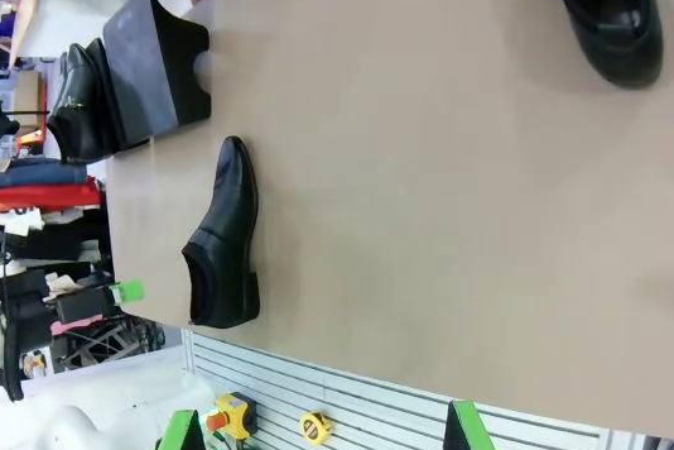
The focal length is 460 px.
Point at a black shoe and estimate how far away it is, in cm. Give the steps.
Position in the image: (225, 300)
Opposite edges: (219, 152), (222, 328)
Size in pixels = sqrt((222 - 219)**2 + (328 - 152)**2) = 176 px
True size ~ 25.3 cm
Depth = focal length * true size / size in pixels = 460 * 25.3 / 176 = 66.1 cm
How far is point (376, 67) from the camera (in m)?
0.460
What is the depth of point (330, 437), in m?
0.818
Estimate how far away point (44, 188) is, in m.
1.637
